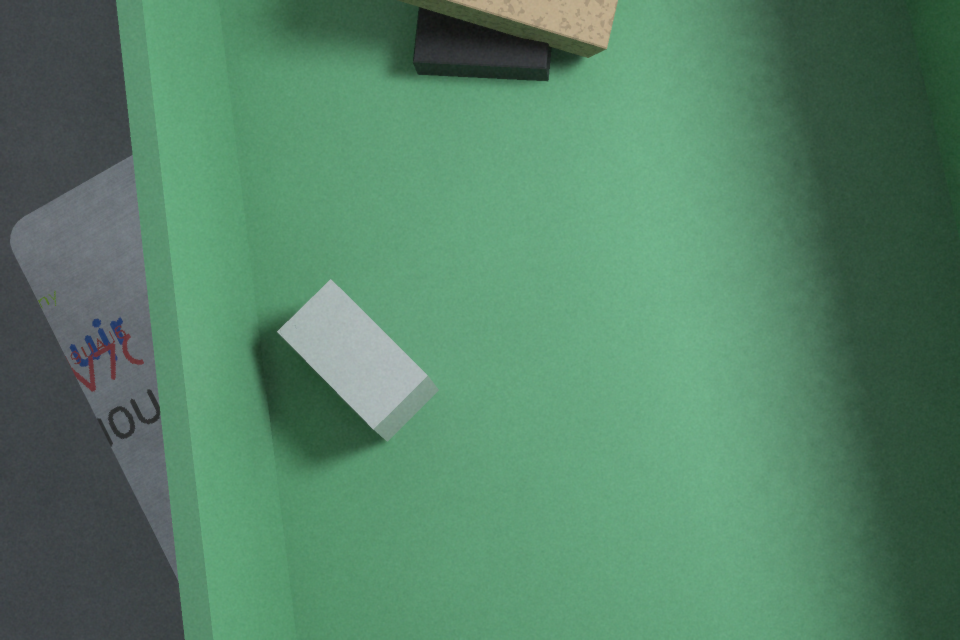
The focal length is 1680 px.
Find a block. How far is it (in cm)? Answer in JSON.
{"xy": [358, 360], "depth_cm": 85.8}
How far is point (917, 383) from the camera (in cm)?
86.7
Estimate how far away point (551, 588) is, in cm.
86.6
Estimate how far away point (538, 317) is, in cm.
89.7
